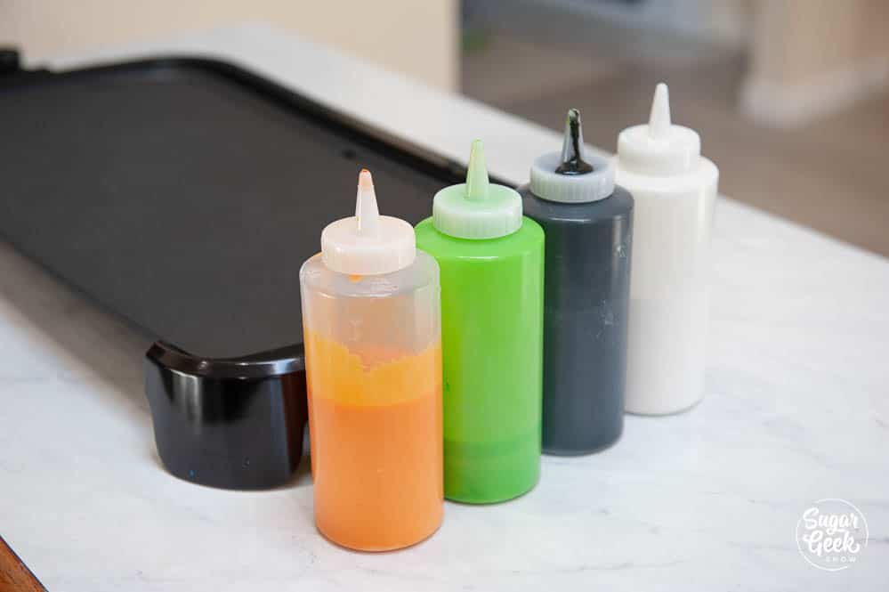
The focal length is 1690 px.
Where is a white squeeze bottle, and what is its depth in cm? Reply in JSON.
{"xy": [666, 260], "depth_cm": 93.0}
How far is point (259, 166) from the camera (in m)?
1.200
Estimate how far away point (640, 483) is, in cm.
91.5
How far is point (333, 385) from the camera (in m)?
0.825
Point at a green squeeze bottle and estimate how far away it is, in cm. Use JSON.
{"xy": [488, 335], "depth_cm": 85.6}
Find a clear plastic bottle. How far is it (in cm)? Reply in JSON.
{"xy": [375, 382], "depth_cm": 81.9}
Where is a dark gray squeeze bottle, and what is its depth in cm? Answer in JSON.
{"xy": [583, 293], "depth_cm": 89.3}
